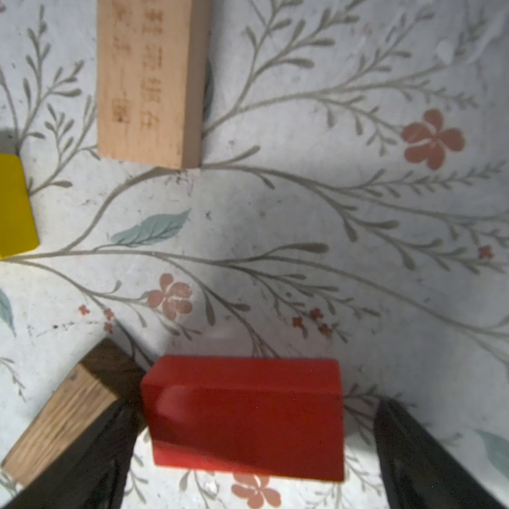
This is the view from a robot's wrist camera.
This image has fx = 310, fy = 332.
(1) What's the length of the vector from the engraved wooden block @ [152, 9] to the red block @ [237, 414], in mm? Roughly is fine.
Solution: 101
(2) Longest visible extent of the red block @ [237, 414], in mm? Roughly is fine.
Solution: 58
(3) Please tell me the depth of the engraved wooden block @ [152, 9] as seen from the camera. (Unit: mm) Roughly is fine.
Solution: 72
